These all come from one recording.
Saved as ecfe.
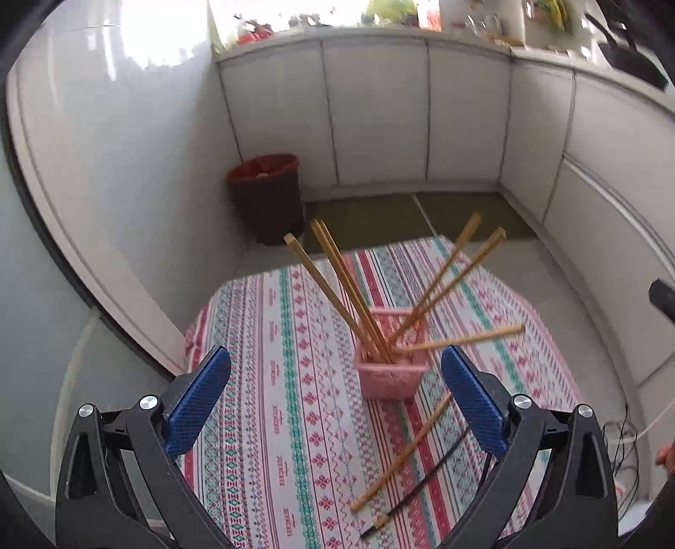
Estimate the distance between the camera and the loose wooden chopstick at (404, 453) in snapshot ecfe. roughly 0.246 m
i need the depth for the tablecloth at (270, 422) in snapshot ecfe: roughly 0.293 m
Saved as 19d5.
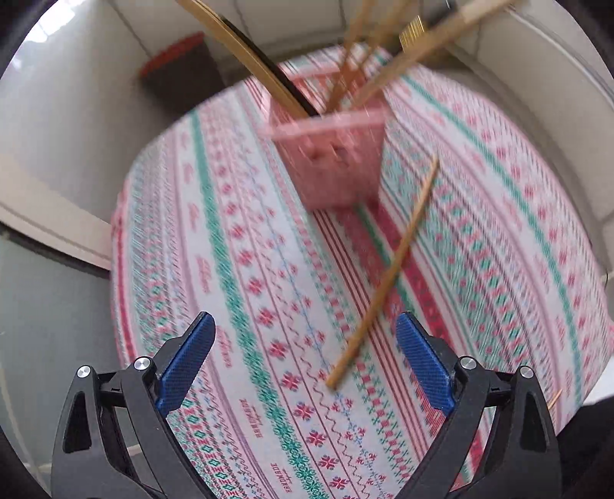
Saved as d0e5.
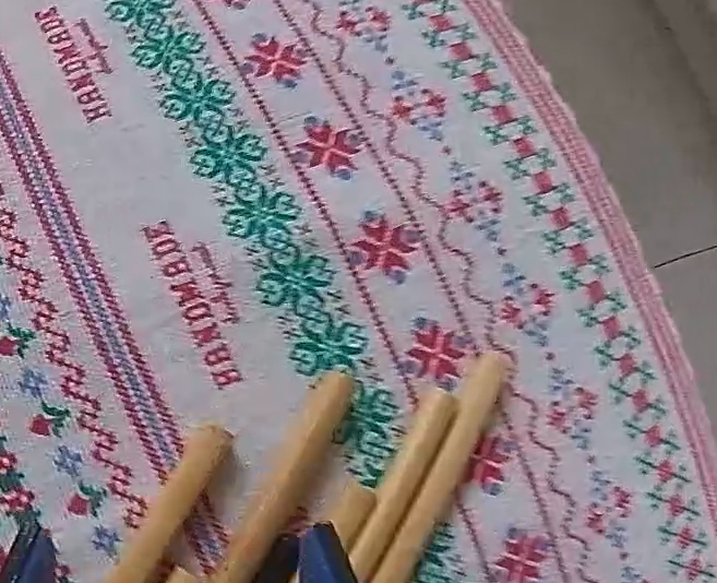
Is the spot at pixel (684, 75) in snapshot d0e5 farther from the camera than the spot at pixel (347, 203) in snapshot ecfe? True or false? false
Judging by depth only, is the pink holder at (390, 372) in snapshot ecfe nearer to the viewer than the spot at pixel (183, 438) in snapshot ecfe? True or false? false
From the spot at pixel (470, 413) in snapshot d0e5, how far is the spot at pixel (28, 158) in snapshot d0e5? roughly 0.121 m
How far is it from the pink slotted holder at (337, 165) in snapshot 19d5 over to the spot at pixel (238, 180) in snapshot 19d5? roughly 0.132 m
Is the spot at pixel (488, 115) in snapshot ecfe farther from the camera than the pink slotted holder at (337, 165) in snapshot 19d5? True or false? true
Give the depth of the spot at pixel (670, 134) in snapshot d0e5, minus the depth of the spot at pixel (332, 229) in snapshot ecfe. -0.408 m
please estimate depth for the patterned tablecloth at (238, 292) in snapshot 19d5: roughly 0.203 m
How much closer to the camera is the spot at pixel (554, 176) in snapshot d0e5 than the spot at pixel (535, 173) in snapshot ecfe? 0.567 m
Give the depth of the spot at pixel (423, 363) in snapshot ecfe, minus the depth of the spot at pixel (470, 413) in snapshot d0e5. 0.080 m
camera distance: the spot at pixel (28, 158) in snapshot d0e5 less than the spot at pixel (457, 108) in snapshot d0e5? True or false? true
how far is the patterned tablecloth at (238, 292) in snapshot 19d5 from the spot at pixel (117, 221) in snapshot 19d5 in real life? roughly 0.254 m
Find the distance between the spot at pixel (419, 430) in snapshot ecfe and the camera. roughly 0.268 m
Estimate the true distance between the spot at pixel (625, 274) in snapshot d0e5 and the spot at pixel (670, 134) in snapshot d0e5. roughly 0.501 m
